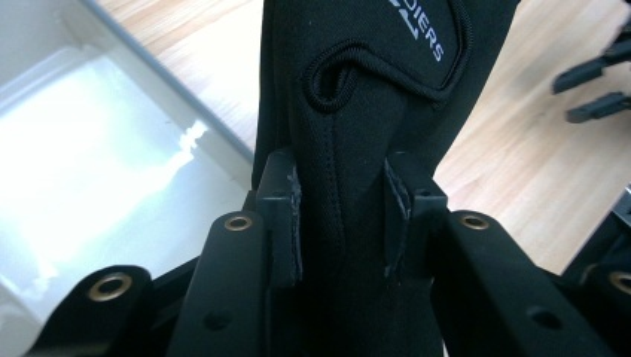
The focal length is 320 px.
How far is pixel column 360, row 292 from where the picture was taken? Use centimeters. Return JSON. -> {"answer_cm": 9.5}
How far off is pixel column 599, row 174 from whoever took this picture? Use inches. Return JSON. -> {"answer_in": 13.7}
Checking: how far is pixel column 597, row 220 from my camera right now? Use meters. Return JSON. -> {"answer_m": 0.334}
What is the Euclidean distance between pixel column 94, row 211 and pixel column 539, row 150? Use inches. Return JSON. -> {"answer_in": 16.9}
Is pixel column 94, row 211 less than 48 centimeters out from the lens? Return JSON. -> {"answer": true}
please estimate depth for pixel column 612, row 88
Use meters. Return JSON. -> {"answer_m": 0.378}
